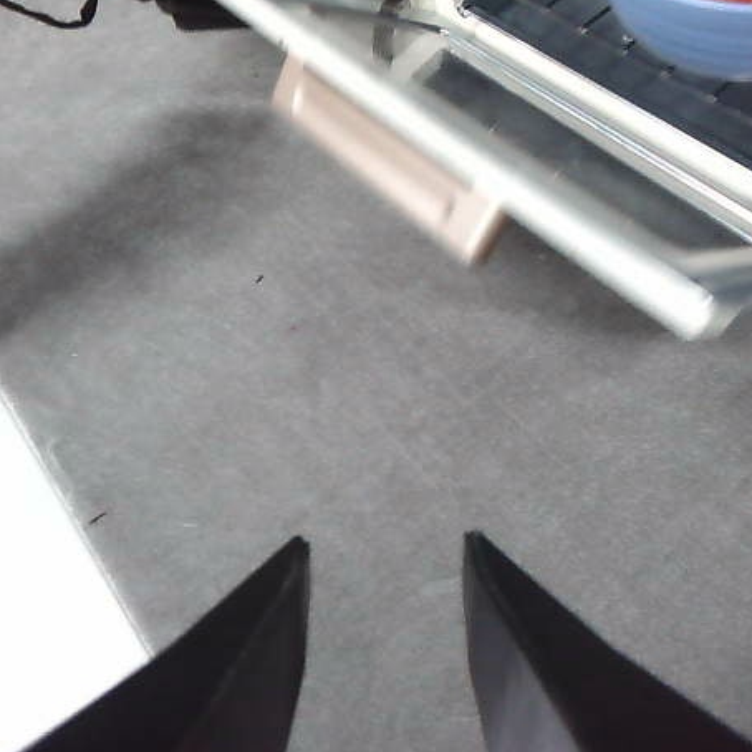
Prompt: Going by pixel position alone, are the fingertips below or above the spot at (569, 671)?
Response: above

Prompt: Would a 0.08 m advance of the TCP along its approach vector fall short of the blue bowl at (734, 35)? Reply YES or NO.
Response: YES

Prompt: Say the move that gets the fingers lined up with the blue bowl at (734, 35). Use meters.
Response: 0.120 right and 0.089 up

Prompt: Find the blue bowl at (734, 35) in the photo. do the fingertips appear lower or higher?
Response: lower

